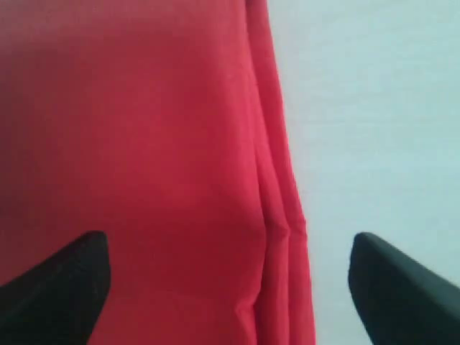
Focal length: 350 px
[request] On which side, left or right, of the fingers is the red cloth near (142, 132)? Tell me briefly.
[reply] The answer is left.
[request] Approach-axis distance from fingertips to the red cloth, please. Tell me briefly.
[reply] Still 6.1 cm.
[request] camera view, up or down, to get the fingers pointed at the red cloth
Tell me briefly.
[reply] Needs to go up.
